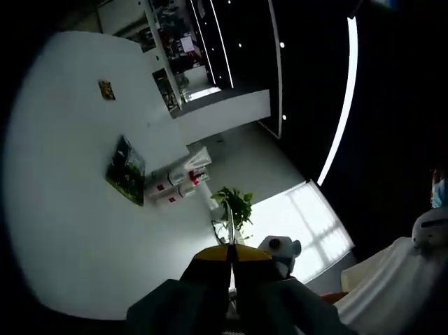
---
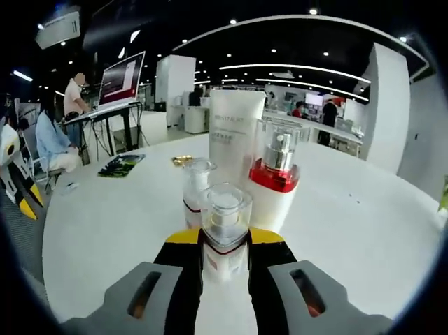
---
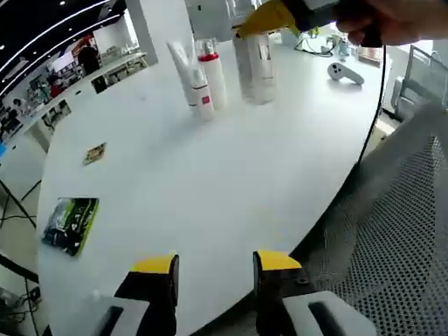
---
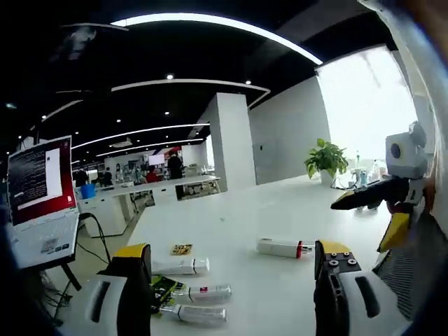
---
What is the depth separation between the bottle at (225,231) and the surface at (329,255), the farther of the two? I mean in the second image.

0.2 feet

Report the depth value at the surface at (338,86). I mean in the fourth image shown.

5.6 feet

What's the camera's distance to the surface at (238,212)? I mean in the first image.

3.8 feet

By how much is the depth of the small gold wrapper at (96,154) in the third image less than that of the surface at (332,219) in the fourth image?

0.3 feet

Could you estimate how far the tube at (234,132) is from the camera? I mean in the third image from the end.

0.4 feet

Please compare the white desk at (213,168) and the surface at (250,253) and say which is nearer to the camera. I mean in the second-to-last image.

The surface at (250,253)

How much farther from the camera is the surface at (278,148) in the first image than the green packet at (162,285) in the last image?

10.1 feet

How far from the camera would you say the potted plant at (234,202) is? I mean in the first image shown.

3.8 feet

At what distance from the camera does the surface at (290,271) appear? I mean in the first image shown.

0.7 feet

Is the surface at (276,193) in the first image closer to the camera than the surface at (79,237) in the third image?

Nope

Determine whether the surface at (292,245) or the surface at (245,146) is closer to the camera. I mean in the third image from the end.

The surface at (245,146)

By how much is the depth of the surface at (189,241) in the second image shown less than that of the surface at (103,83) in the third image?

9.3 feet

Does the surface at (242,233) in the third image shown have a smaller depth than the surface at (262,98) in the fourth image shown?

Yep

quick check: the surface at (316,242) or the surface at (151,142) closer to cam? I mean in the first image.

The surface at (151,142)

